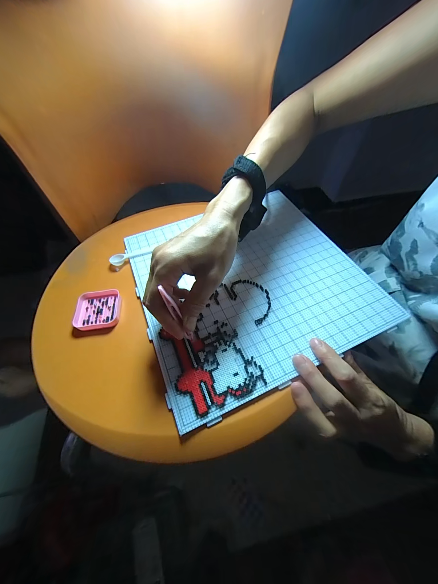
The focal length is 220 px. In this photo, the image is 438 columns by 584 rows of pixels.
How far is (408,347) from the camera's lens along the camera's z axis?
31.9 centimetres

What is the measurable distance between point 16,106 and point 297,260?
362mm

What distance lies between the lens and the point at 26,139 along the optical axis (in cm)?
24.3

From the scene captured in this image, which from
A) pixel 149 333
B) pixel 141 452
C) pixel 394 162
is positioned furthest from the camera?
pixel 394 162

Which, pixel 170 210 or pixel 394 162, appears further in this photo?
pixel 394 162

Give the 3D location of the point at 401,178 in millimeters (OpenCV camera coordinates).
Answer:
(729, -453, 868)

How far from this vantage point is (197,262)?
19.7 cm

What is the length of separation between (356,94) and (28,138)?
36.5cm

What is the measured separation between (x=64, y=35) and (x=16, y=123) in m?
0.10

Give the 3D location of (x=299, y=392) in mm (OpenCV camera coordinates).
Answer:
(76, 95, 206)

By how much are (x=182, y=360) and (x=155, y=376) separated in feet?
0.10

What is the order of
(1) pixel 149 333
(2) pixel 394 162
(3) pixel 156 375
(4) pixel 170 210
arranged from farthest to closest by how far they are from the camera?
1. (2) pixel 394 162
2. (4) pixel 170 210
3. (1) pixel 149 333
4. (3) pixel 156 375

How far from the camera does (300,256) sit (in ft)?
1.01

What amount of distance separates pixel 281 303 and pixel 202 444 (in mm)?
168

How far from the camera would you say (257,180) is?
24.0cm

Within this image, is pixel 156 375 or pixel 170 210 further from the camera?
pixel 170 210

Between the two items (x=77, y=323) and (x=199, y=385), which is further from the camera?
(x=77, y=323)

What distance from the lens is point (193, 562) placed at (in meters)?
0.41

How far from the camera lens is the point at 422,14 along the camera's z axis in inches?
7.44

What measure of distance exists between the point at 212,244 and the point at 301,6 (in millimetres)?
286

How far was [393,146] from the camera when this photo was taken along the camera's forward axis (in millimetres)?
791

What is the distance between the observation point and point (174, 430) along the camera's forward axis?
0.20 m

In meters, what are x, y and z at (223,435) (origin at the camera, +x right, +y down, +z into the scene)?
(0.004, 0.131, 0.198)
